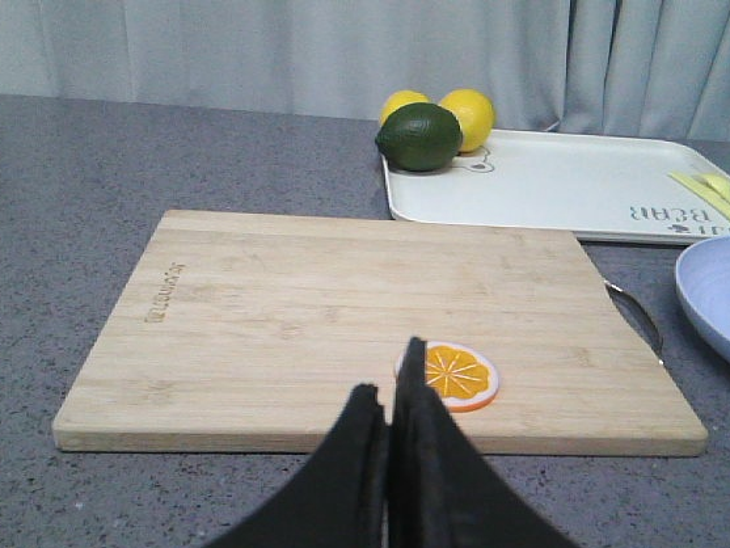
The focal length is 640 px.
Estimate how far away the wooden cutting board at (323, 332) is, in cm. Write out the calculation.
Real size ≈ 32.5 cm
Endpoints: (102, 331), (638, 335)
Apparent size = √((638 − 102)² + (335 − 331)²) = 536 px
Distance = focal length × real size ÷ apparent size = 640 × 32.5 ÷ 536 = 38.8 cm
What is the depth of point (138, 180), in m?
0.59
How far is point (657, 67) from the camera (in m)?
0.81
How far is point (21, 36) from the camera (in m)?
0.72
